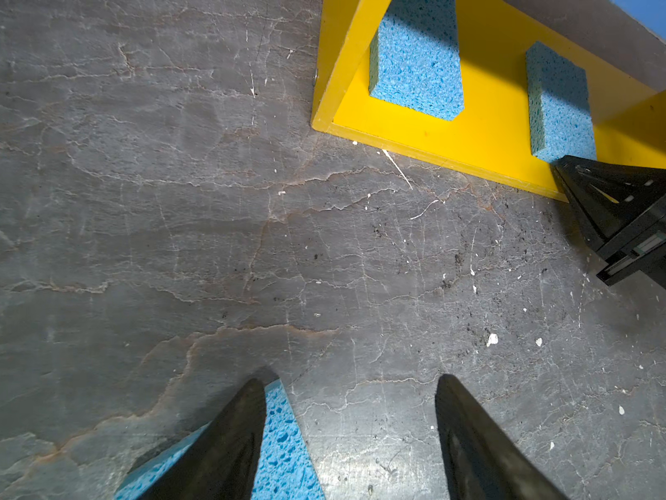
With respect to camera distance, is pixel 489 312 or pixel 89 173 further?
pixel 489 312

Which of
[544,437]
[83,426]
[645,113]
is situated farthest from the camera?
[645,113]

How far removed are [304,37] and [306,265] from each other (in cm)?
16.3

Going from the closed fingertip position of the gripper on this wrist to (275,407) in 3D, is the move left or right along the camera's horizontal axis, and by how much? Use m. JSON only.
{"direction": "left", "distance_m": 0.036}

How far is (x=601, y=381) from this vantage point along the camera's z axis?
0.241 m

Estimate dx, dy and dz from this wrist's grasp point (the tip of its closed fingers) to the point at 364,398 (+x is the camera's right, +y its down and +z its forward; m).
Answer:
(0.014, 0.039, 0.079)

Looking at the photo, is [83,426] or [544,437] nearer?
[83,426]

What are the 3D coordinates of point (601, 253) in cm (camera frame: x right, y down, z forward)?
(23.6, 0.3, 22.9)

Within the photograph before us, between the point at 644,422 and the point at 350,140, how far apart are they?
36.3 centimetres

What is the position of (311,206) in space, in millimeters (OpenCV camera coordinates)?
(-13, -28, 188)

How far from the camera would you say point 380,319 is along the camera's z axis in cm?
18.8

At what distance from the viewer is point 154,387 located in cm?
14.7

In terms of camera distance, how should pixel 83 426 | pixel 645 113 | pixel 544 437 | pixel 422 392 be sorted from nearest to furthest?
pixel 83 426 → pixel 422 392 → pixel 544 437 → pixel 645 113

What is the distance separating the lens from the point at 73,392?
138 mm

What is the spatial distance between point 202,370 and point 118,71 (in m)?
0.167

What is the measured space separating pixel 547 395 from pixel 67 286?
325 millimetres

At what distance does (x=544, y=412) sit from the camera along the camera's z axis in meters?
0.215

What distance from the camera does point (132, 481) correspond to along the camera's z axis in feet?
0.422

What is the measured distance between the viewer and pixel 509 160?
0.788 feet

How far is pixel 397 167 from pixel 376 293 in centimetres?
9.4

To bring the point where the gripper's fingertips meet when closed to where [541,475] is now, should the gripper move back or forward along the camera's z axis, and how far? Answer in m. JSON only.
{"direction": "back", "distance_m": 0.040}

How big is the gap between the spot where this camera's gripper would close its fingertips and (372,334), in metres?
0.090

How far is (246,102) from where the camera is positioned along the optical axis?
7.38 inches

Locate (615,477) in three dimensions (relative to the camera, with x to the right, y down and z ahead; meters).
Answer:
(0.237, 0.179, 0.224)

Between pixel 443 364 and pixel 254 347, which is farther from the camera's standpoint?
pixel 443 364

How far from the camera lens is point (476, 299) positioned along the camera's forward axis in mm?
215

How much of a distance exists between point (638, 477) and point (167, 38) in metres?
0.488
